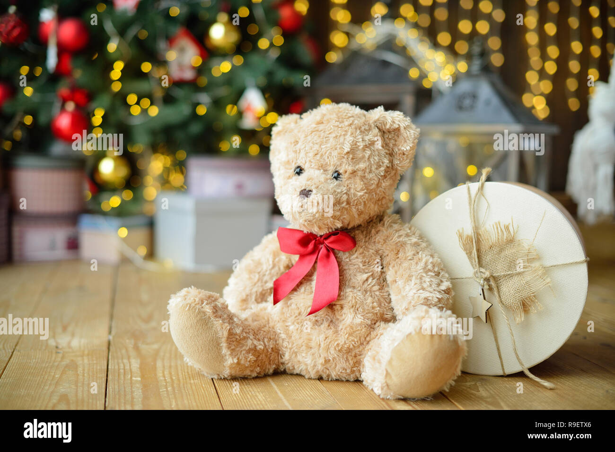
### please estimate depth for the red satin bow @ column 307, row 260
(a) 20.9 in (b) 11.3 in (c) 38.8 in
c

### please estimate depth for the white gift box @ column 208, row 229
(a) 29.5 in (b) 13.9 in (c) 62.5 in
c

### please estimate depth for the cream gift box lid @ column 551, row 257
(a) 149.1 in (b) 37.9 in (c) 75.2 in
b

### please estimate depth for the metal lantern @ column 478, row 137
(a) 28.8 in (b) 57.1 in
b

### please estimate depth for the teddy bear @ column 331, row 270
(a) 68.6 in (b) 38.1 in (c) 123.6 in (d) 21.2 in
b

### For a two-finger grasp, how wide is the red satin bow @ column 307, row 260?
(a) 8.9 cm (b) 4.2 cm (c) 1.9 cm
a

